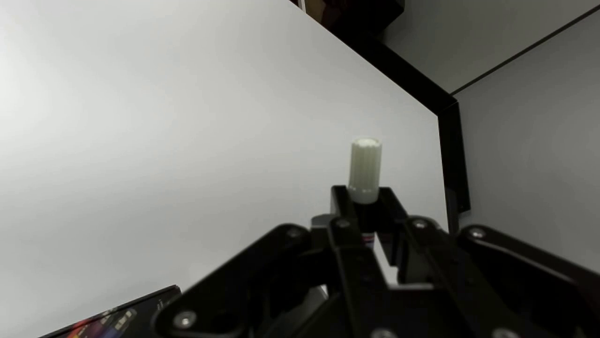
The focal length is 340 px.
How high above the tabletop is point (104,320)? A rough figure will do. Its height is 0.03 meters.
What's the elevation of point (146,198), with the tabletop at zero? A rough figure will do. Its height is 0.00 meters.
